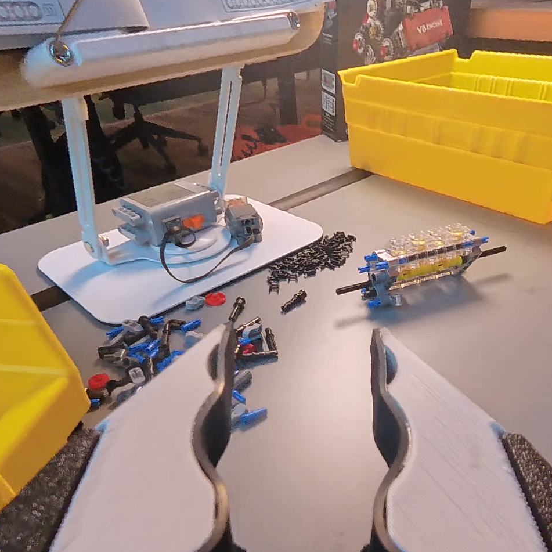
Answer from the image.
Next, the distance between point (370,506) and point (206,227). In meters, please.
0.322
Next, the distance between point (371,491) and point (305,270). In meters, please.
0.224
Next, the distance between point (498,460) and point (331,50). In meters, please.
0.702
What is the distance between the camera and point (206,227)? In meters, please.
0.466
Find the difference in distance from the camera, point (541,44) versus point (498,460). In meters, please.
0.615
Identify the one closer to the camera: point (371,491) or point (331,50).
point (371,491)
